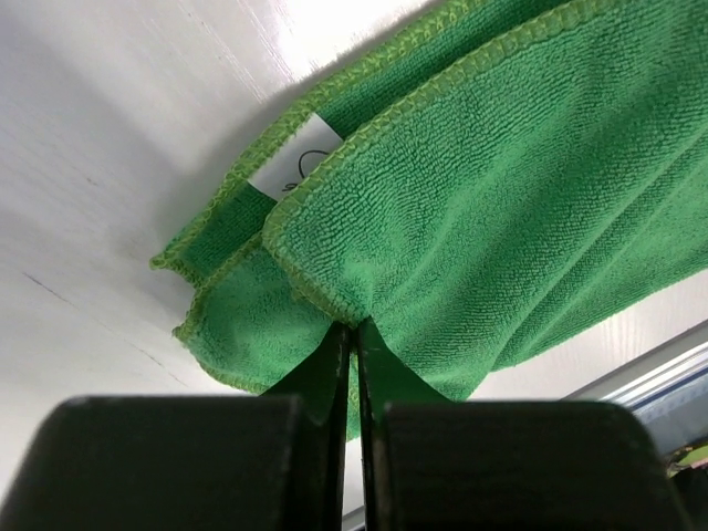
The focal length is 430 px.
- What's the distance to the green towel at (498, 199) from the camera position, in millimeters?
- Roughly 129 millimeters.
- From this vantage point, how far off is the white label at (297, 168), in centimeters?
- Roughly 11.0 centimeters.
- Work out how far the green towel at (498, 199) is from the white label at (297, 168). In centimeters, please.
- Roughly 6.2 centimeters.
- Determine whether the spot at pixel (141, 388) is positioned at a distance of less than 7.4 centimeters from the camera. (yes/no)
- No.
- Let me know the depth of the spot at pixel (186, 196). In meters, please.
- Roughly 0.111 meters.
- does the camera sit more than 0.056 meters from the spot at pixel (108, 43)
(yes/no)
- Yes.
